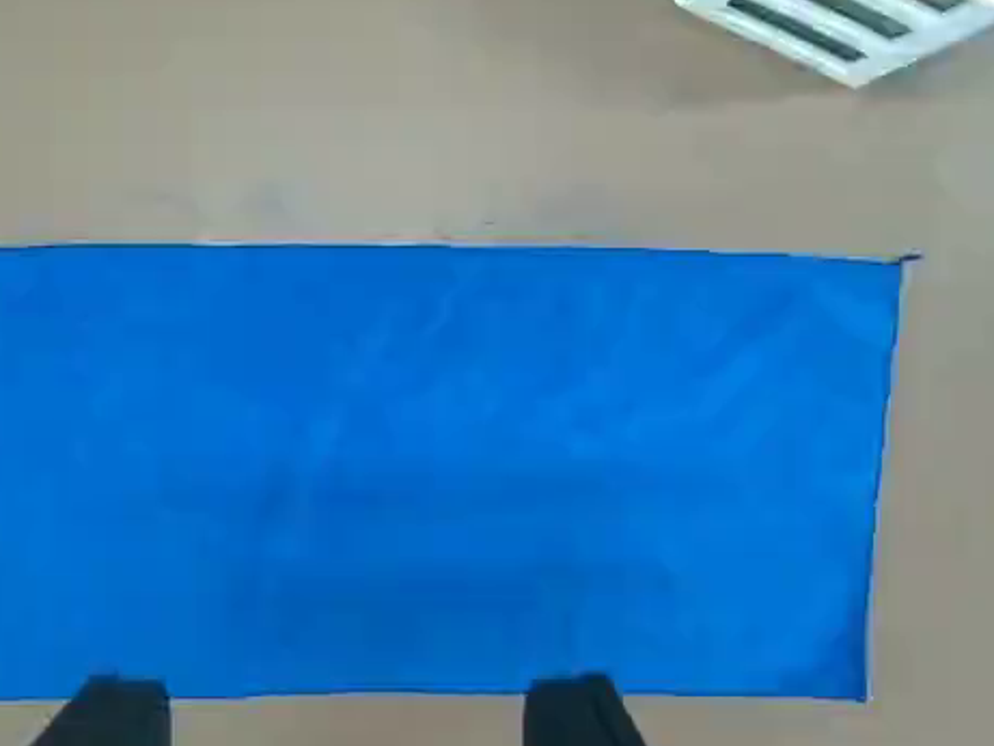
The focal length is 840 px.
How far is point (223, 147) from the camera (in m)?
0.597
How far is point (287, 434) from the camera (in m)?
0.620
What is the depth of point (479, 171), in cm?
60.5
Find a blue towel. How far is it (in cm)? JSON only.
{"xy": [223, 473], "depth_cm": 62.1}
